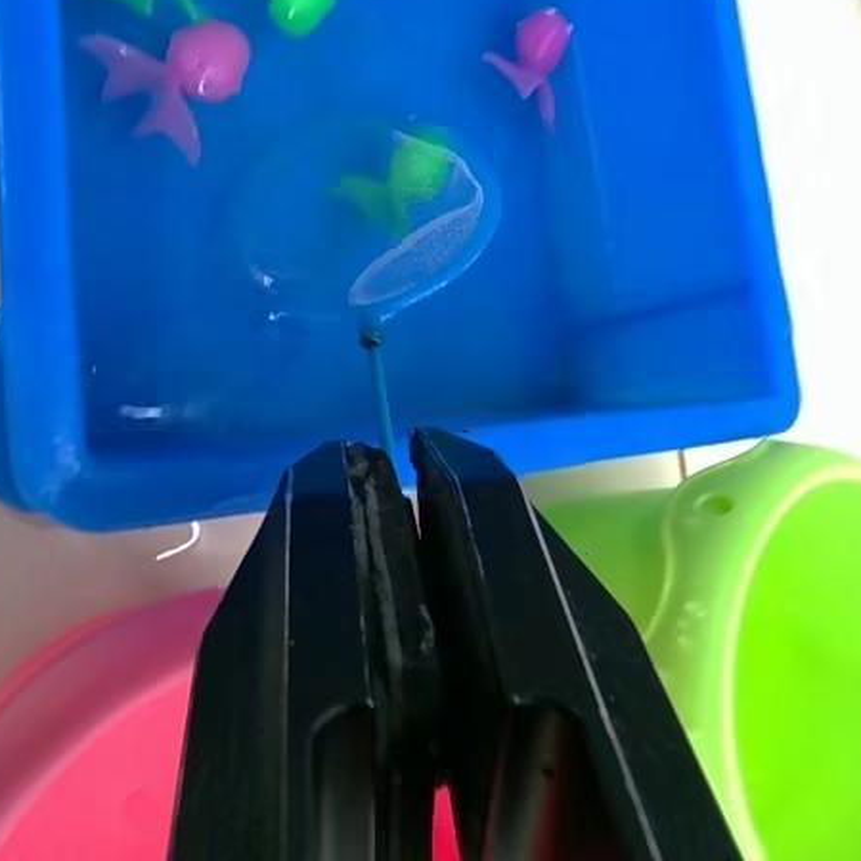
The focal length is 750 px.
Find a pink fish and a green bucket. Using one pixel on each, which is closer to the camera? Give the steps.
Pink fish: at (211, 52), depth ≈ 18.2 cm
Green bucket: at (848, 726), depth ≈ 20.8 cm
Comparison: 18.2 < 20.8
Closer to the camera: pink fish
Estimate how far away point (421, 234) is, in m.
0.167
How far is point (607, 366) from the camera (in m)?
0.239
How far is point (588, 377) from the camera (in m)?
0.244
